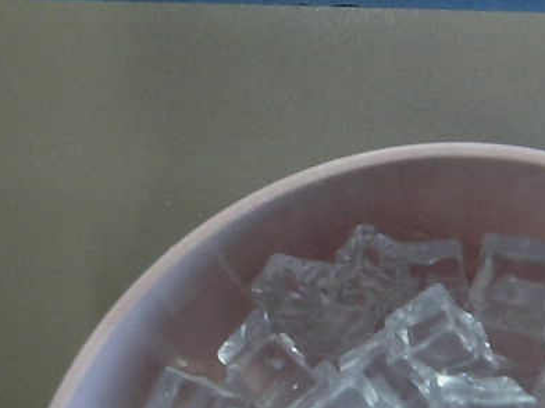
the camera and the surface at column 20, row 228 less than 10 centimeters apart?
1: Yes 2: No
2: No
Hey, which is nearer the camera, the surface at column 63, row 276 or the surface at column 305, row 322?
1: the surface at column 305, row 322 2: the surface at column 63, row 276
1: the surface at column 305, row 322
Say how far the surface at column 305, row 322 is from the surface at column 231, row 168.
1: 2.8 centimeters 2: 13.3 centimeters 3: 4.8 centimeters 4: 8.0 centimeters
4: 8.0 centimeters
